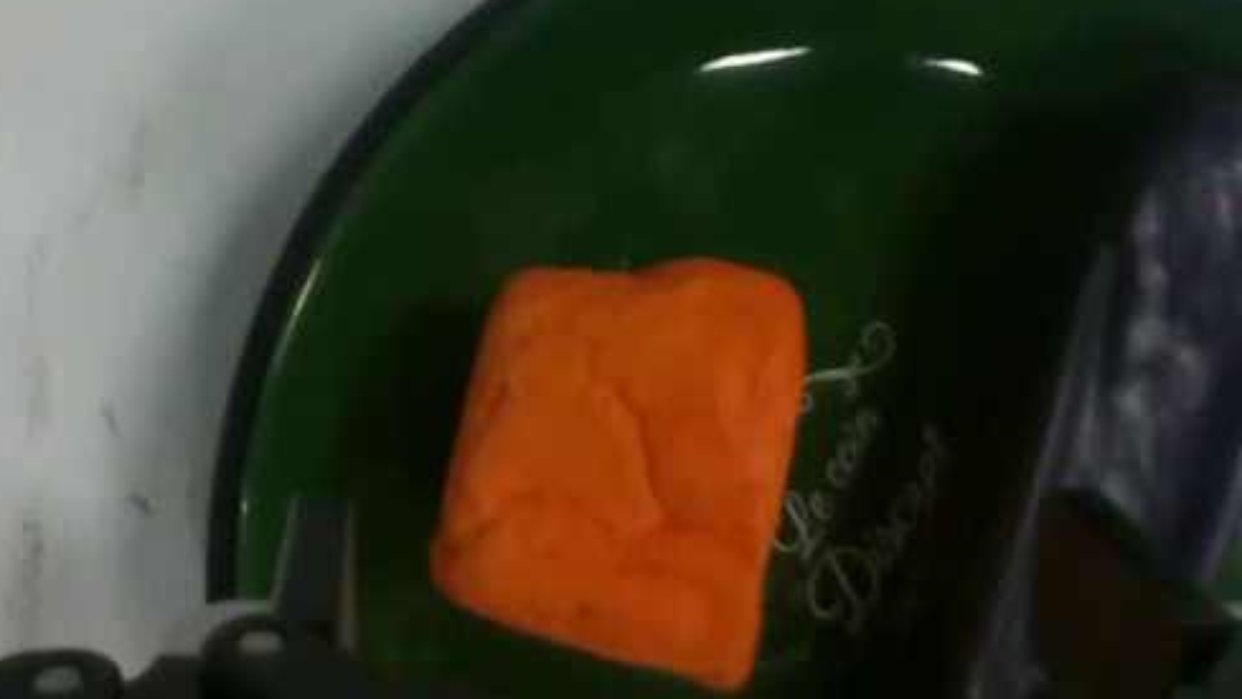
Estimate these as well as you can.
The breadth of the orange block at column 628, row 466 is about 4.7 centimetres.
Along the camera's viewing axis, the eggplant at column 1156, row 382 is 23.4 centimetres out.
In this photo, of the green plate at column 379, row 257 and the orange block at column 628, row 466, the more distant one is the green plate.
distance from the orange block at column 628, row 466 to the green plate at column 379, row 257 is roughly 6.1 centimetres
